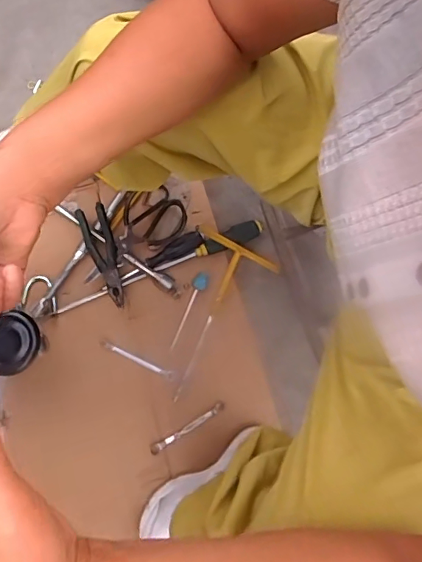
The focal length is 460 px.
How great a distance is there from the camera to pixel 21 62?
2.763 ft

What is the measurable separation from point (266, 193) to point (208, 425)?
1.528 feet

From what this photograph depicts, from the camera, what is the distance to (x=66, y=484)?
0.80 metres

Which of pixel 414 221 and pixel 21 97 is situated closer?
pixel 414 221

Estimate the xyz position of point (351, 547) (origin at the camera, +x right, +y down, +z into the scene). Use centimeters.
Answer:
(8.1, 15.3, 34.1)

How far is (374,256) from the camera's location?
30.7cm

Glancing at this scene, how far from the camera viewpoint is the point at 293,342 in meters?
0.88

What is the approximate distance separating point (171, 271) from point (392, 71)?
64.0 centimetres

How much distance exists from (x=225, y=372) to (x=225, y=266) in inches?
7.01

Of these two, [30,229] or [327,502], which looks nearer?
[30,229]

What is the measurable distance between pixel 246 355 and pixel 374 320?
546 mm

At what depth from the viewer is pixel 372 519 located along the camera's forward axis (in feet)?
1.30

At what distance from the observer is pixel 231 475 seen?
1.695 feet

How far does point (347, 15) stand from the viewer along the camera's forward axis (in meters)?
0.24

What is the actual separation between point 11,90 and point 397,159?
837 mm

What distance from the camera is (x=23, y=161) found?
278mm

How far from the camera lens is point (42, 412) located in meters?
0.83

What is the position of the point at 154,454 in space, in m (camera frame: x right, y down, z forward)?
(-0.101, 0.267, 0.832)

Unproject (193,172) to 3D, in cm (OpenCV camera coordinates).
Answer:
(-2.2, -13.4, 54.1)

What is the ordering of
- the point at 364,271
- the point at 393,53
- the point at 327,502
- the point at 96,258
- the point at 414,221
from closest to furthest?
the point at 393,53 → the point at 414,221 → the point at 364,271 → the point at 327,502 → the point at 96,258

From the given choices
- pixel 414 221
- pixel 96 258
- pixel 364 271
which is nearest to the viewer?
pixel 414 221

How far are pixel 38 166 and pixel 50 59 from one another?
2.341ft
